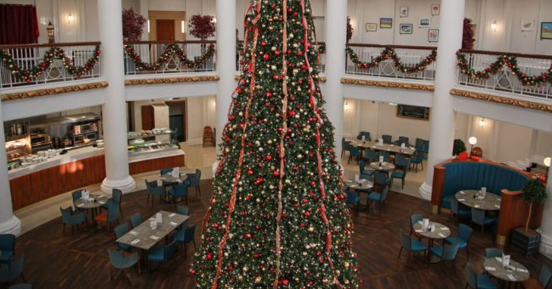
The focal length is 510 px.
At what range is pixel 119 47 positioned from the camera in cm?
1392

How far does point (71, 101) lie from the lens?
13127 mm

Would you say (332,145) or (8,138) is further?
(8,138)

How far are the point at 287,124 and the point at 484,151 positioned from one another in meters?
14.2

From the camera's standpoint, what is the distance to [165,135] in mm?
17535

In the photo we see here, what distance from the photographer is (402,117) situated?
2089cm

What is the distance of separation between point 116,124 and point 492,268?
33.7 ft

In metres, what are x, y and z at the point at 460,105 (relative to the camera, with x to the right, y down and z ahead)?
(5.01, -1.05, 13.75)

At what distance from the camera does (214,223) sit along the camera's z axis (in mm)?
7006

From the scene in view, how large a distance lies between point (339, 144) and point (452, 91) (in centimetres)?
439

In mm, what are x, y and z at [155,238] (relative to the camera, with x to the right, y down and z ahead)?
(-2435, 1895, 10250)

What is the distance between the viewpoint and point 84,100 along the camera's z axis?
1352 cm

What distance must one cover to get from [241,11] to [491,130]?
10572 mm

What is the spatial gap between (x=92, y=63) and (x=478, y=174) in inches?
426

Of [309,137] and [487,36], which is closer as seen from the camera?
[309,137]

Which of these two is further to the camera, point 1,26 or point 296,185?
point 1,26

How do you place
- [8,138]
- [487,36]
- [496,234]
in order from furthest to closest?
[487,36], [8,138], [496,234]

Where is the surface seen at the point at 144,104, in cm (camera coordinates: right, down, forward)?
(-524, -161, 2021)

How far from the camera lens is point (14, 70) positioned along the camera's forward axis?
37.7ft

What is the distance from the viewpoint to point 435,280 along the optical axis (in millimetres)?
10168

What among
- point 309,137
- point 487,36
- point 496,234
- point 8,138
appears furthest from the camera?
point 487,36

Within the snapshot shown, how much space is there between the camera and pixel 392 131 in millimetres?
21287

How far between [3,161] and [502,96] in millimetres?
11739
